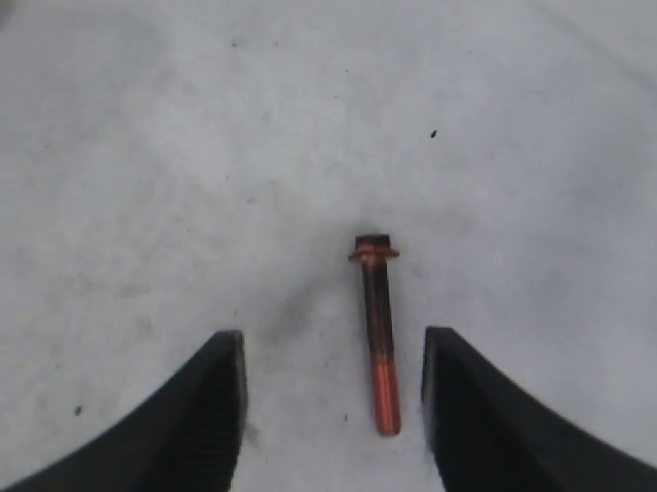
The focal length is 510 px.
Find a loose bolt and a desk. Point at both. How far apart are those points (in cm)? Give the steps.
Loose bolt: at (377, 328), depth ≈ 20.1 cm
Desk: at (154, 154), depth ≈ 20.4 cm
Offset in the image plane ≈ 11.3 cm
Depth offset = 20.4 - 20.1 = 0.3 cm
Total distance = √(offset in the image plane² + depth offset²) = √(11.3² + 0.3²) = 11.3 cm
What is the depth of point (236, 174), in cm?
20.9
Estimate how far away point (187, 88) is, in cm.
21.2
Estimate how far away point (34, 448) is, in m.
0.179
